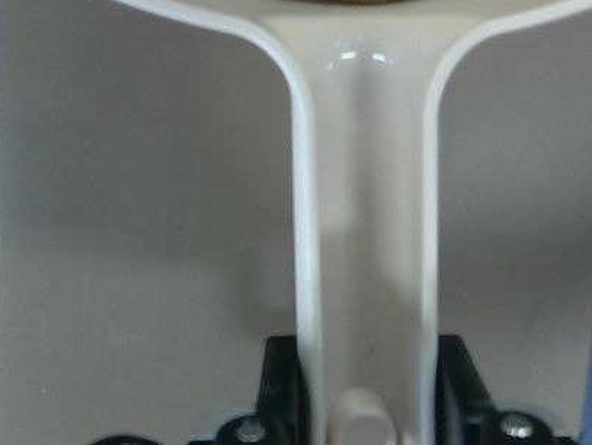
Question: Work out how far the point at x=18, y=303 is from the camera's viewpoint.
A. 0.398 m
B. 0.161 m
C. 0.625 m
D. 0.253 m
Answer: D

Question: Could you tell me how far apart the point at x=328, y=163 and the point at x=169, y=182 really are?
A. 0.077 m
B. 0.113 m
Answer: B

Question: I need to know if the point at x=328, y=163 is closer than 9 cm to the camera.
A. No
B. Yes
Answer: A

